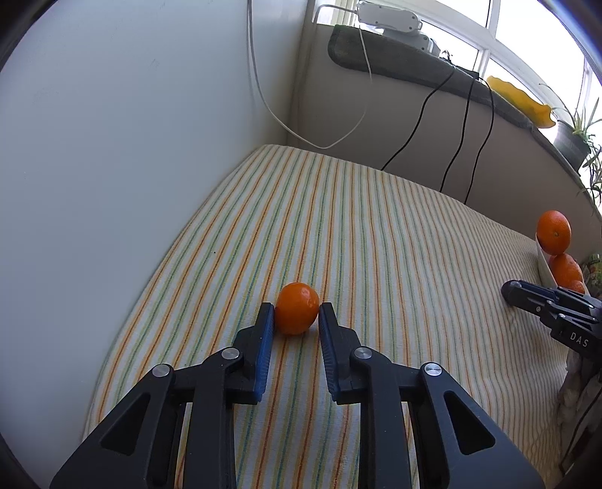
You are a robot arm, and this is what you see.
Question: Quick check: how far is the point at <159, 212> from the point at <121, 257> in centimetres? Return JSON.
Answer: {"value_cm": 3.9}

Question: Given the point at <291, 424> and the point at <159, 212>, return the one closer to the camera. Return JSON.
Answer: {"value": "point at <291, 424>"}

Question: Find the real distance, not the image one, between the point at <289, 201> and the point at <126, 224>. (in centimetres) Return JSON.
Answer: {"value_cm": 13.0}

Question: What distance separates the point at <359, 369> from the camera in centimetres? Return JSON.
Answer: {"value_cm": 7.1}

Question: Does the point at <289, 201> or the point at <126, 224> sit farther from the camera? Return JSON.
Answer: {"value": "point at <289, 201>"}

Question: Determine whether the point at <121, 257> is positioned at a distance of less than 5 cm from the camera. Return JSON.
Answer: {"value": false}

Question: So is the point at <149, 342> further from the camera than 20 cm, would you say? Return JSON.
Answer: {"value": false}

